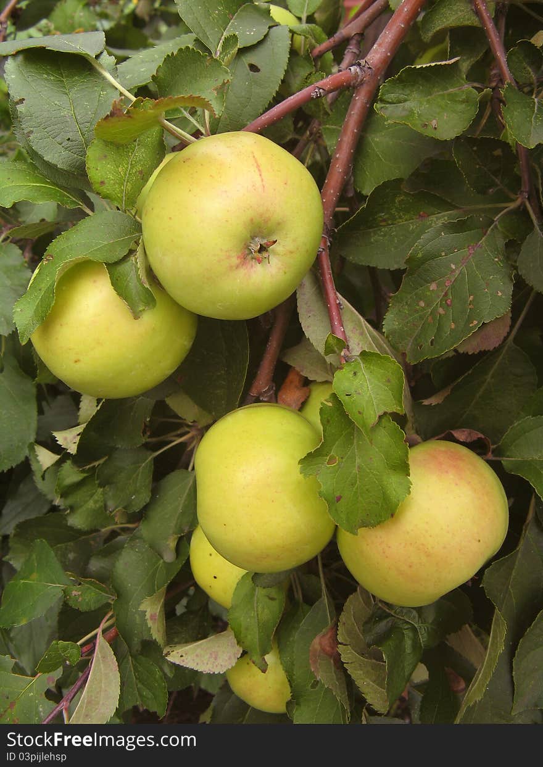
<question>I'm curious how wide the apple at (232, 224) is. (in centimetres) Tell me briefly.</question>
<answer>About 7.2cm across.</answer>
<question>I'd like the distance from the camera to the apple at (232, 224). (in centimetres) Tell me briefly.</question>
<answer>Roughly 34.3cm from the viewpoint.</answer>
